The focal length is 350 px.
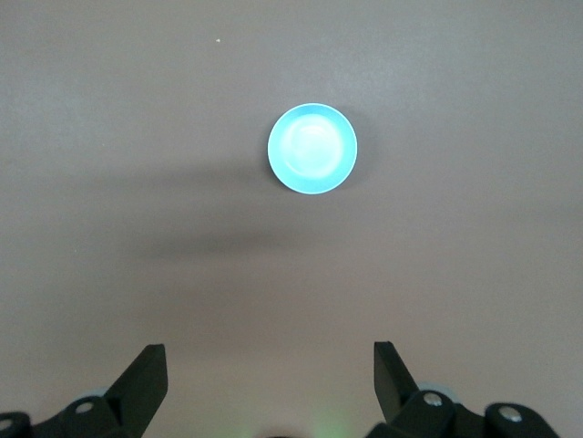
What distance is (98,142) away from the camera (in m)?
0.521

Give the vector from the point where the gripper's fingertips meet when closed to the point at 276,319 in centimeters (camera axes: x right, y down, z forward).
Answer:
(-1.8, 10.6, 42.6)

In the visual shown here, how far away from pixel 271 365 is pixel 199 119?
424mm

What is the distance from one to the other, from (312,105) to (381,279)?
0.288 meters

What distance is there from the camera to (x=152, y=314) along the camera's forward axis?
1.956ft

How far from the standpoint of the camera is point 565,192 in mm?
516

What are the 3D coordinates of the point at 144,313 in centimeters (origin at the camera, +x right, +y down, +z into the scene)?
(-25.4, 15.8, 59.6)

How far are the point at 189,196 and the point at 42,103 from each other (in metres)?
0.247

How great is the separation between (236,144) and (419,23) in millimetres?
297

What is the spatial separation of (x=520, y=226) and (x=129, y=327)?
656 mm

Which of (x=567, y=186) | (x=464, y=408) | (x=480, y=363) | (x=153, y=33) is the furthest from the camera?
(x=480, y=363)

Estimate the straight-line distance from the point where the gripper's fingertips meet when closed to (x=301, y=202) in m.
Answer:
0.383

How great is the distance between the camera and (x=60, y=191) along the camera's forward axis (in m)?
0.543

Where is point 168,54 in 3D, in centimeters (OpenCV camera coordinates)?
(-17.4, -23.0, 48.4)

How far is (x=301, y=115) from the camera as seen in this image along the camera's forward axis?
49.3 centimetres

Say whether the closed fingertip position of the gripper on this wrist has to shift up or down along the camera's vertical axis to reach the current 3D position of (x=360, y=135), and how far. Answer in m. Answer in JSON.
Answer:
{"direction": "up", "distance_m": 0.182}

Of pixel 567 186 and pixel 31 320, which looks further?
pixel 31 320

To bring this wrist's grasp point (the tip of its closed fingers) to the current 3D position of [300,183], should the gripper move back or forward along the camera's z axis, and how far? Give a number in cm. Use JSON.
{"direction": "forward", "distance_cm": 35.2}

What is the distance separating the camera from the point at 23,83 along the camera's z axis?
19.73 inches

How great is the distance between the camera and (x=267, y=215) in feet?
1.781

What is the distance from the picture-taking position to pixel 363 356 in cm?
60.2

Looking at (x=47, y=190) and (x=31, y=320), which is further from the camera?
(x=31, y=320)

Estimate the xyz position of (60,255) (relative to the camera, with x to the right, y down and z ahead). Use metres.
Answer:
(-0.382, 0.058, 0.573)

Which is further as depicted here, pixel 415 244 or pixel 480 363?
pixel 480 363

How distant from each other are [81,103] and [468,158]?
0.567 m

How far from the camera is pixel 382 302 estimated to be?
574 mm

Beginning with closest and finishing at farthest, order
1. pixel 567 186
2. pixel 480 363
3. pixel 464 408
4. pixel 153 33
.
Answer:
pixel 464 408
pixel 153 33
pixel 567 186
pixel 480 363
